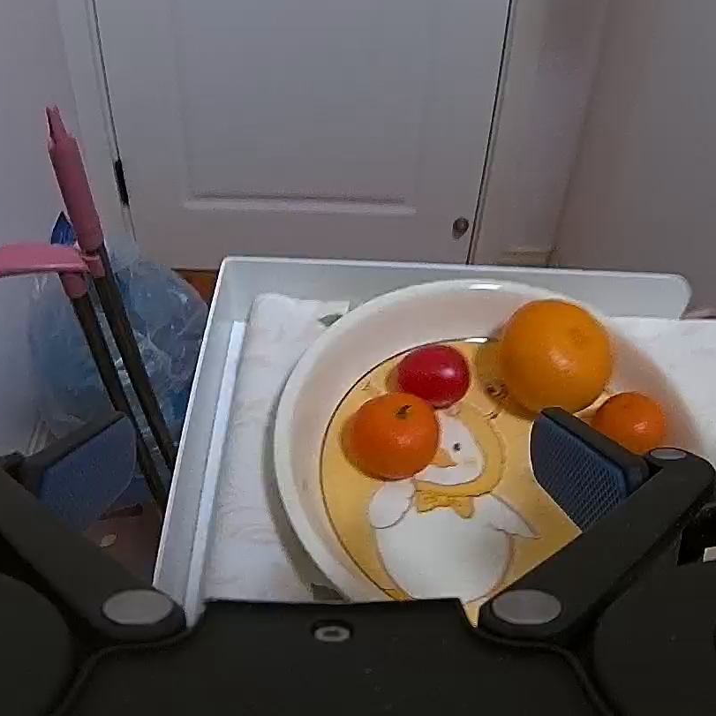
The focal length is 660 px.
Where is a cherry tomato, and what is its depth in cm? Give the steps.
Position in the image: (432, 372)
Edge pixels: (404, 357), (467, 388)
Size in the image = √((467 - 404)² + (388 - 357)²) = 70 px
Actual size ≈ 3.4 cm
Depth = focal length × actual size / size in the image = 660 × 3.4 / 70 = 32.1 cm
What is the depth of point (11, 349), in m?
0.975
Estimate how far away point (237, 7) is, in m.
1.096
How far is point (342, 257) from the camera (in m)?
1.466
